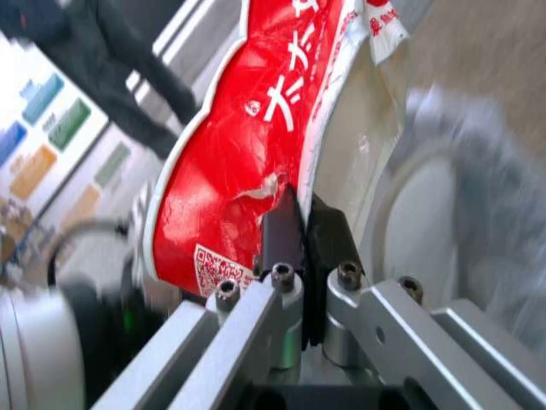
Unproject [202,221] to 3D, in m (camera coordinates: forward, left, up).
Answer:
(0.163, 0.041, -0.007)

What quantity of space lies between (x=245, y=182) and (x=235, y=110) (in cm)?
3.7

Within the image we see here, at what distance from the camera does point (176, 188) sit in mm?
170

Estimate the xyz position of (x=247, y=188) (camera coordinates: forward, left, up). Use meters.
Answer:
(0.166, 0.015, 0.008)

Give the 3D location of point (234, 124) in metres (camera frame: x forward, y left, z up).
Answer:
(0.174, 0.024, 0.038)

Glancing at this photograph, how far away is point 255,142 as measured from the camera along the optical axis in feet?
0.55

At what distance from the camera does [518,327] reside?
35.9 cm

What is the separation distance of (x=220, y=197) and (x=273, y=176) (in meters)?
0.03

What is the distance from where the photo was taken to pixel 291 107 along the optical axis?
161mm

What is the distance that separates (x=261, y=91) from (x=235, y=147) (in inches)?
1.25

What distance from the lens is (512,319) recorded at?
14.41 inches

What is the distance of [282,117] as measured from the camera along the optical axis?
16.3 centimetres

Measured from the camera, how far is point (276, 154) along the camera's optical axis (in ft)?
0.53

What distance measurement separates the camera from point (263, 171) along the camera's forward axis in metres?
0.16

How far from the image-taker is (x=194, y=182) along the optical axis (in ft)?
0.56

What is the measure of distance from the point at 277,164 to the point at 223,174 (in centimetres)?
3.5
